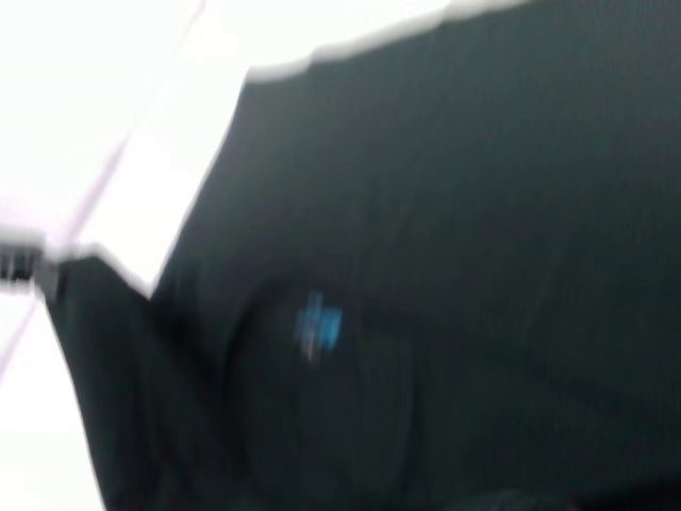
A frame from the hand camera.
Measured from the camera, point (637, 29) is 33.7 cm away.
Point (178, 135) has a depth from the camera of 70.7 cm.
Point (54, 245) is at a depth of 82.4 cm.
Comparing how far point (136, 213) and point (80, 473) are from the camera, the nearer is point (80, 473).
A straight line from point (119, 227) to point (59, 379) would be 17.0 cm long.
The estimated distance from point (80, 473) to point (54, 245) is 38.4 cm.
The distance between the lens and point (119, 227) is 70.6 cm.
